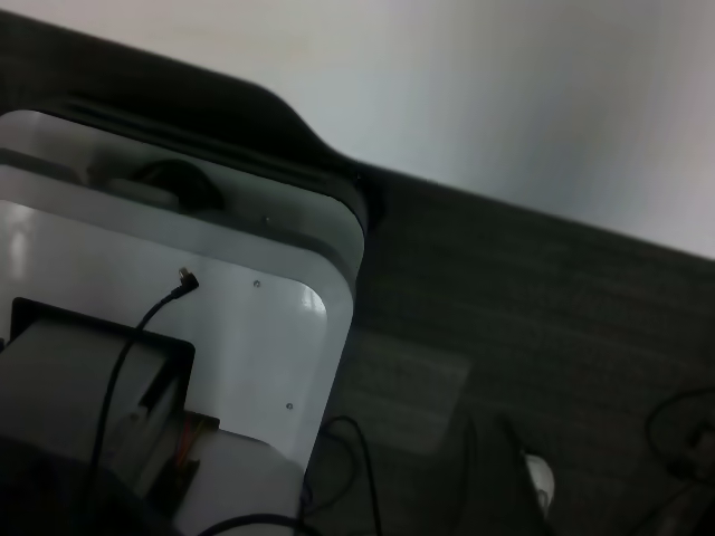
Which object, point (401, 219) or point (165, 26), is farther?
point (401, 219)

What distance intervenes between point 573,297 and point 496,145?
3.094ft

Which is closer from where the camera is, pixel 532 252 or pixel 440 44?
pixel 440 44

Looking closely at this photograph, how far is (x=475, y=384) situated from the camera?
133.4 centimetres

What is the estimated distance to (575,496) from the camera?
143.2 centimetres

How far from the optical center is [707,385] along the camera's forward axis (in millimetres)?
1306

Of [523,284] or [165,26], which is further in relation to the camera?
[523,284]

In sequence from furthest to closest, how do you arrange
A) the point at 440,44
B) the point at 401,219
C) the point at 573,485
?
the point at 573,485
the point at 401,219
the point at 440,44

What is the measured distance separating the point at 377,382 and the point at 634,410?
1.646 ft

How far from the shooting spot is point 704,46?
0.340 m

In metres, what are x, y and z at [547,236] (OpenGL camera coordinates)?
(0.346, 0.066, -1.203)

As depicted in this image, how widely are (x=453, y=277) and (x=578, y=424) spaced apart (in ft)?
1.349

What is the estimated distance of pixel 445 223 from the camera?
1.200 meters

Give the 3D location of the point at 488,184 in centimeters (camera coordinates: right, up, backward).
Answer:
(7.6, 5.0, -37.8)

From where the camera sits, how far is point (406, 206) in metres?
1.188

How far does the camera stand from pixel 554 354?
129.4cm

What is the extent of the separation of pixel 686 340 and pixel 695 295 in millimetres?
91

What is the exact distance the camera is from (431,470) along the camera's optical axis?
1.432 metres

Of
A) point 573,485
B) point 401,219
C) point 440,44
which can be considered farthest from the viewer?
point 573,485

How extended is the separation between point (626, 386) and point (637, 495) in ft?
0.892

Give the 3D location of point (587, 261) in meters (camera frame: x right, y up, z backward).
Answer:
(0.420, 0.021, -1.219)

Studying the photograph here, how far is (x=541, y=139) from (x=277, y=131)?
0.488 feet

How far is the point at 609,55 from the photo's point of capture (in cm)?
34.5
